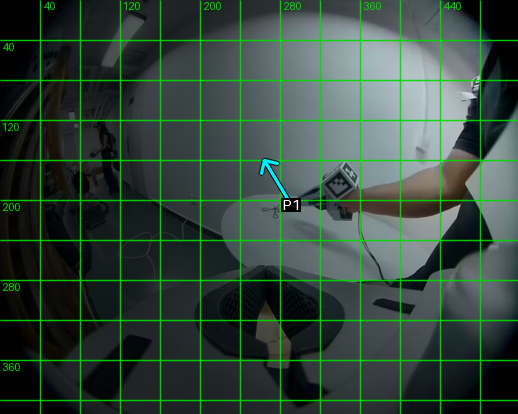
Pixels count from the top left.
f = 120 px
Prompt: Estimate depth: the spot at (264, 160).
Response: Around 82.8 cm

